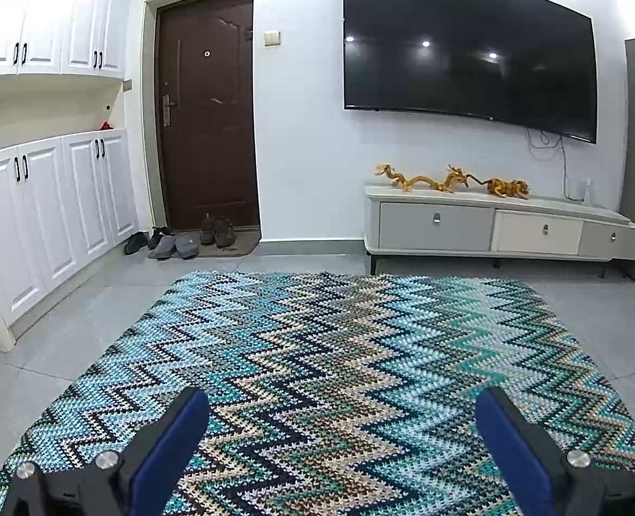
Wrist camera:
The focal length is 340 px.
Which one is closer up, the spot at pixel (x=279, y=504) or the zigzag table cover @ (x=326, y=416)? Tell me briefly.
Should be the spot at pixel (x=279, y=504).
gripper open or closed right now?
It's open, with the two fingers well apart.
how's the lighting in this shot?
bright and fairly even
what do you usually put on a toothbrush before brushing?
toothpaste
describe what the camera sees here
A living room with a zigzag-patterned cover in the foreground, a wall-mounted TV above a low cabinet with golden figurines, a brown door with shoes by it, and white cupboards on the left.
